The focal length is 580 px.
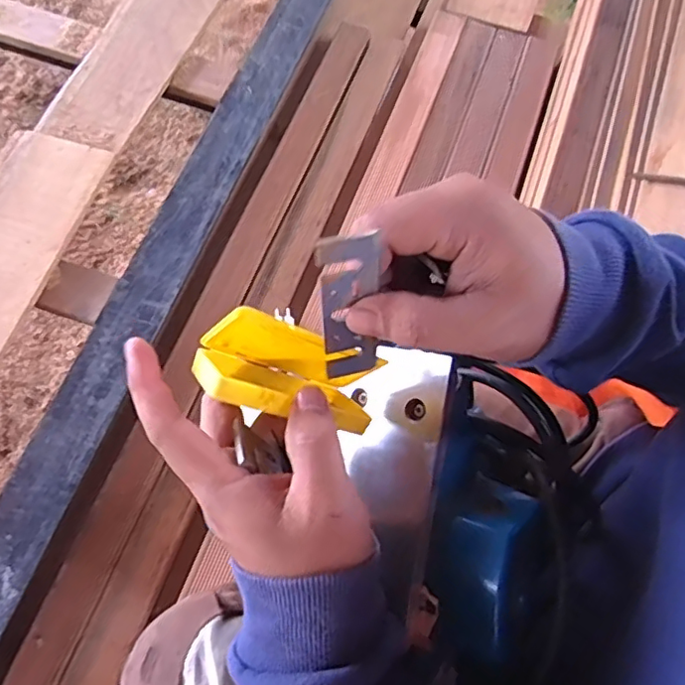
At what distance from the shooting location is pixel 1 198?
98.2 cm

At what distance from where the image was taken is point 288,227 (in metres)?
1.06

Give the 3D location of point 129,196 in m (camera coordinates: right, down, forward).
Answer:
(-0.751, -0.516, 2.052)

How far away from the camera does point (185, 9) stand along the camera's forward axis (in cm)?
118.7

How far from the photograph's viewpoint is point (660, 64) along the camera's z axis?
2.795 ft

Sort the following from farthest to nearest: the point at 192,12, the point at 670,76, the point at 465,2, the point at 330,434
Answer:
the point at 465,2
the point at 192,12
the point at 670,76
the point at 330,434

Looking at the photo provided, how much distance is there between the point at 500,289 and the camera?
0.782 ft

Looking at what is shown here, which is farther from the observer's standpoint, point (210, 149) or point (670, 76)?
point (210, 149)

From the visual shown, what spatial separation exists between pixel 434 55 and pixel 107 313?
86.4 centimetres

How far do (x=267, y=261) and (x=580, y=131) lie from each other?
57.5cm

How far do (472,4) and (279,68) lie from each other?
495 millimetres

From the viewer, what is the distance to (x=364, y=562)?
0.865ft

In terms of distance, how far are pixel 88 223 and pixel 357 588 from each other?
6.681ft

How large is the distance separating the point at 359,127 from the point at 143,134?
1.40 metres

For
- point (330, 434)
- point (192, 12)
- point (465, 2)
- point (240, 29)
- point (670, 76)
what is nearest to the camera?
point (330, 434)

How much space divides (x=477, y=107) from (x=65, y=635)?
1163 millimetres

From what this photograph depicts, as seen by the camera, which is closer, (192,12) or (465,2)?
(192,12)

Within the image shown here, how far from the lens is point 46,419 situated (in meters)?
0.87

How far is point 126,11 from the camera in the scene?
1.16 m

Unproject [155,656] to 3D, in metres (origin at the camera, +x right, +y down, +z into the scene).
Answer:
(-0.129, 0.218, 0.403)

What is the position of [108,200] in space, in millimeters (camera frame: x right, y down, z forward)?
(-834, -508, 2077)

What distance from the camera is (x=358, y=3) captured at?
1339 millimetres

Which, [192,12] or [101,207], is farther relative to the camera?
[101,207]
